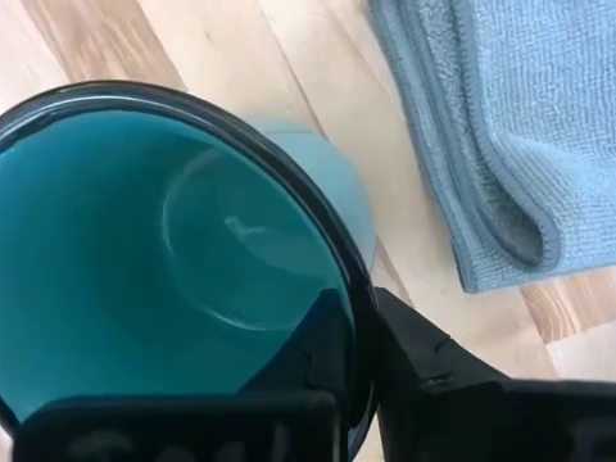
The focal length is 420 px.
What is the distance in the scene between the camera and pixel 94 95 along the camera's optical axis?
83 mm

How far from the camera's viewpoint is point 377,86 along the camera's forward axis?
16.4 centimetres

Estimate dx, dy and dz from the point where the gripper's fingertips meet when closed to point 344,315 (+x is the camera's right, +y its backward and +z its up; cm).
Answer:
(-0.3, 2.0, 0.1)

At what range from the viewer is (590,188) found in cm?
12.9

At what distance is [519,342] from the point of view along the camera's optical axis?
184 mm

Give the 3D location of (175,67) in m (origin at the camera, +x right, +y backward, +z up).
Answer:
(-0.055, -0.173, 0.068)

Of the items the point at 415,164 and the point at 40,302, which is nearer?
the point at 40,302

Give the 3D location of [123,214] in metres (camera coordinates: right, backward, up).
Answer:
(-0.065, -0.148, 0.006)

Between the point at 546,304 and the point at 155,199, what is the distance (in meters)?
0.167

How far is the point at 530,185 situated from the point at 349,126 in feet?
0.233

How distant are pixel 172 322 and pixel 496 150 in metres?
0.134

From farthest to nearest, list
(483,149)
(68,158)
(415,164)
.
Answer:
(415,164) > (483,149) > (68,158)

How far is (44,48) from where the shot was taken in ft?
0.583

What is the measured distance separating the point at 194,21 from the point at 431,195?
119mm

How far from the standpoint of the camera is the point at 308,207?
0.272ft

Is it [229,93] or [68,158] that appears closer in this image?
[68,158]

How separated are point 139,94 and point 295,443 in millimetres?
72

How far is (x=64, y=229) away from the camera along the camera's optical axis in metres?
0.127

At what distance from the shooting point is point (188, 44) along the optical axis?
0.556 feet

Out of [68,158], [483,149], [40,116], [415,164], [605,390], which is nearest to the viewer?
[605,390]

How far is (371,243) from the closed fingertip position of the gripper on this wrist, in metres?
0.074

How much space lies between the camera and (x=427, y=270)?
18.1cm

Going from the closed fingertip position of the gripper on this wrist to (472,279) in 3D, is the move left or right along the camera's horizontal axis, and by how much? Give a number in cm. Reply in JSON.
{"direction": "right", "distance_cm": 5.1}

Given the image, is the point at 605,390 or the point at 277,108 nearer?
the point at 605,390

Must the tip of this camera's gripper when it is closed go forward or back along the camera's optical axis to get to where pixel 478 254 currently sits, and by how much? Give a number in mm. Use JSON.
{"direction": "forward", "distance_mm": 44}

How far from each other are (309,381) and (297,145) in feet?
0.412

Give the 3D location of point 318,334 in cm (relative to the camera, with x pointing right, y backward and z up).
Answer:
(0.2, -7.8, -1.9)
